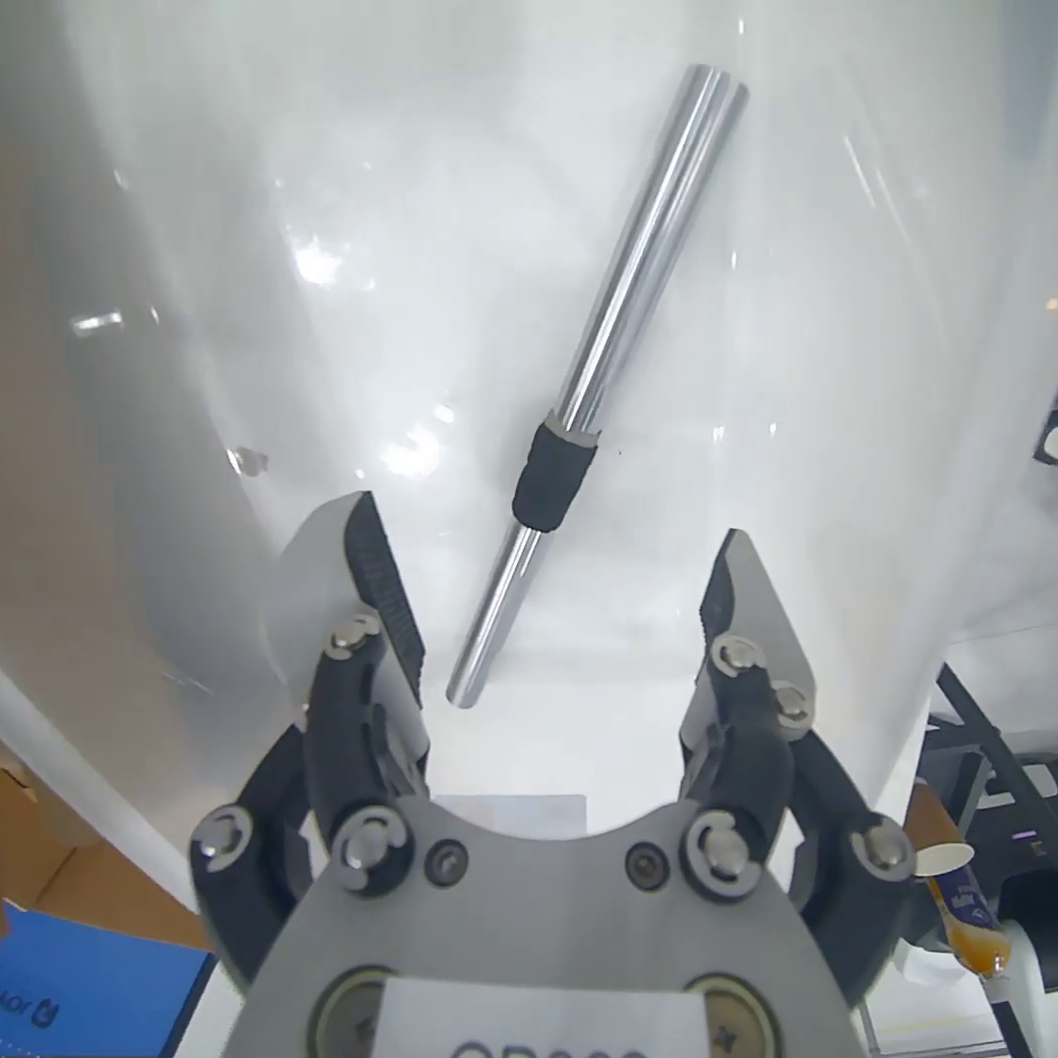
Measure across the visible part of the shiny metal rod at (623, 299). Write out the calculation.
Physical size: about 22.8 cm
Opposite edges: (452, 701), (722, 71)
Apparent size = sqrt((722 - 452)^2 + (701 - 71)^2) = 685 px
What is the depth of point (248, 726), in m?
0.178
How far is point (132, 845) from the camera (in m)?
0.133
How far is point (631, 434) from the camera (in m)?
0.165
